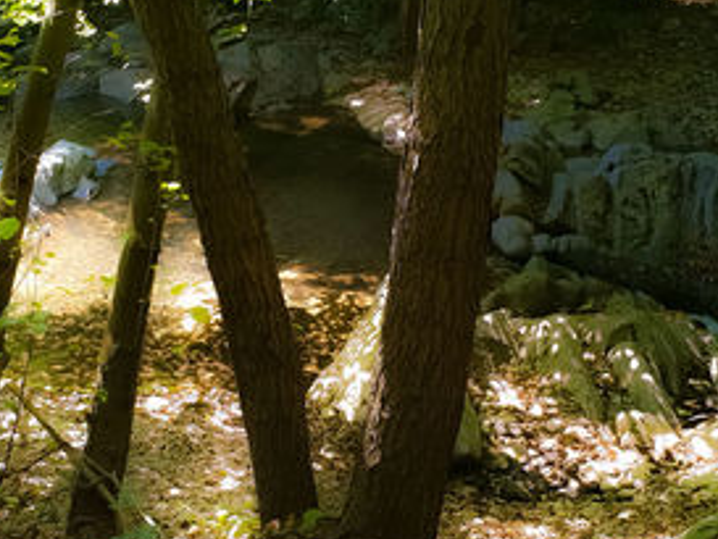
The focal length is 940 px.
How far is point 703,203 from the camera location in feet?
32.5

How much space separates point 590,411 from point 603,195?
408 centimetres

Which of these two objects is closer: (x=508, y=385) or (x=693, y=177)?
(x=508, y=385)

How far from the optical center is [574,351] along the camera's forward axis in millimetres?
7310

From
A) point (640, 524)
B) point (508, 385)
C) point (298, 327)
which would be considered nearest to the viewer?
point (640, 524)

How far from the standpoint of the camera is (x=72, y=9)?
407cm

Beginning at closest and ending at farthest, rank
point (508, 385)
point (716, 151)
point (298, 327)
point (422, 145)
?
point (422, 145) < point (508, 385) < point (298, 327) < point (716, 151)

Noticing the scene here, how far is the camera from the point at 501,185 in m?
10.9

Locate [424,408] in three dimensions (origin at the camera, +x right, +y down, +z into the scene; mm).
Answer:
(223, 474, 3226)

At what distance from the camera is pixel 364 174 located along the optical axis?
1304cm

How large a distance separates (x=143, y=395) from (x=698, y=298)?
17.5 ft

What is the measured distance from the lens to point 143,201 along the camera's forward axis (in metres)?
4.17

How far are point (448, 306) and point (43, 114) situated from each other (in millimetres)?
2171

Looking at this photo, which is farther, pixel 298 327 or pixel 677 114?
pixel 677 114

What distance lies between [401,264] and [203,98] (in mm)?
842

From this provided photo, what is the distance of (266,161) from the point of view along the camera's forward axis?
44.8 ft

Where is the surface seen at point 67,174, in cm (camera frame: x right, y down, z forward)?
(-387, -126, 1240)

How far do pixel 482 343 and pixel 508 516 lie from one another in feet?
6.81

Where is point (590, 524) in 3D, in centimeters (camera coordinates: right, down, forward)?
(131, 144, 540)

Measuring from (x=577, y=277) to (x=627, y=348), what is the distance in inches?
69.4

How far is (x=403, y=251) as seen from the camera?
10.3 feet

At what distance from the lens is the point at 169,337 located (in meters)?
8.19

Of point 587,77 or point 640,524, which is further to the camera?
point 587,77
